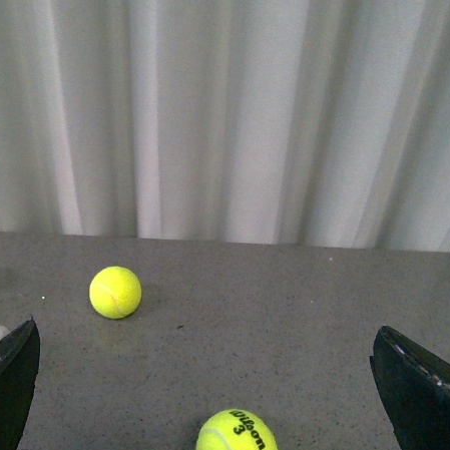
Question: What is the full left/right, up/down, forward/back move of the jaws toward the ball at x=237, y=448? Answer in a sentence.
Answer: Measured from the fingertips in the gripper frame, the ball at x=237, y=448 lies 4.6 cm to the right, 22.0 cm down and 11.1 cm forward.

